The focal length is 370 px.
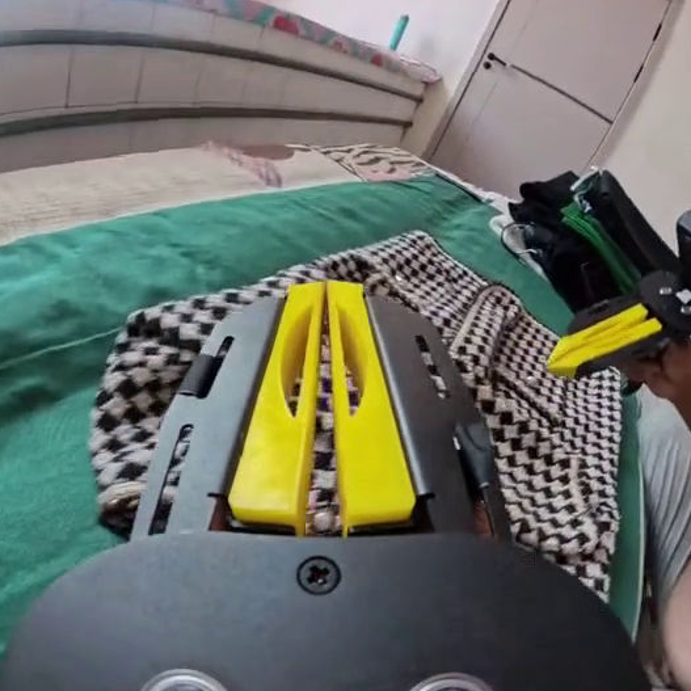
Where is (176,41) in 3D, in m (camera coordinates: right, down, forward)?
(-0.555, -0.973, 0.854)

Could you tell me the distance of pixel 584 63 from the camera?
1794mm

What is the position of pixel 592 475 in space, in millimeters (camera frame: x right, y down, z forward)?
(339, 190, 436)

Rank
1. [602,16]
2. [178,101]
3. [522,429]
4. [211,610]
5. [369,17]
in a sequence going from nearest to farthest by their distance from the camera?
1. [211,610]
2. [522,429]
3. [178,101]
4. [602,16]
5. [369,17]

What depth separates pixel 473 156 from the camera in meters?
2.53

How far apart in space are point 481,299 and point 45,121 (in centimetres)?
125.0

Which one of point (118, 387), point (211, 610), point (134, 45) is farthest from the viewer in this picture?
point (134, 45)

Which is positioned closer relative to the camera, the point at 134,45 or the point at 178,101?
the point at 134,45

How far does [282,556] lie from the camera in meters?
0.05

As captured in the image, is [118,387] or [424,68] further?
[424,68]

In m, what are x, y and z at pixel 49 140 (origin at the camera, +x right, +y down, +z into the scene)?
(-0.897, -0.581, 0.771)

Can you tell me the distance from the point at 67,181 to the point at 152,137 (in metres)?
0.81

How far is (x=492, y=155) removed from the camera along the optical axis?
2.46 metres

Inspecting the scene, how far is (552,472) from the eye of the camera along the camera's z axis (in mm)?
385

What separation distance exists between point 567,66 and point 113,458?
3.16 m

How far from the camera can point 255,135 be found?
1475 mm

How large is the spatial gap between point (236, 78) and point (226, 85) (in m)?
0.06

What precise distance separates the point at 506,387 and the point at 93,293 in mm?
542

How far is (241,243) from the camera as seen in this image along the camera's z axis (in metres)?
0.50

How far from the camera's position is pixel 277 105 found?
1440 mm

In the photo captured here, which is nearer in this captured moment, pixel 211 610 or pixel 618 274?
pixel 211 610

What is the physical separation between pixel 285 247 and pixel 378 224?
0.863 feet

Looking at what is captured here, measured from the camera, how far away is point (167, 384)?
0.972ft
